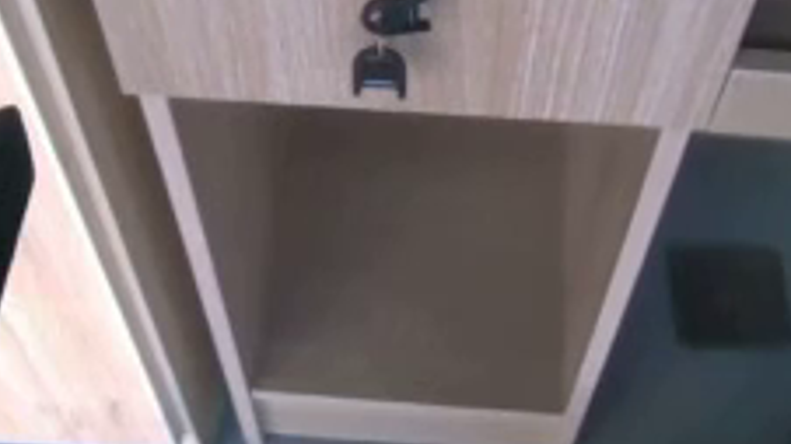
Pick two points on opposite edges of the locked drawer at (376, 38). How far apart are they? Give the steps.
Physical size ≈ 27.8 cm
Edges: (102, 23), (728, 59)
Size in pixels = √((728 − 102)² + (59 − 23)²) = 627 px
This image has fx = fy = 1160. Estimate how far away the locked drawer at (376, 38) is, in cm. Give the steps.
Distance = focal length × physical size ÷ size in pixels = 1160 × 27.8 ÷ 627 = 51.4 cm
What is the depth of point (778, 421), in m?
1.037
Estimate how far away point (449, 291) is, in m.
0.982
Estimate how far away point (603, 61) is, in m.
0.515
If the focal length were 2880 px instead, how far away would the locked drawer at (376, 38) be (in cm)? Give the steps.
Distance = focal length × physical size ÷ size in pixels = 2880 × 27.8 ÷ 627 = 127.7 cm
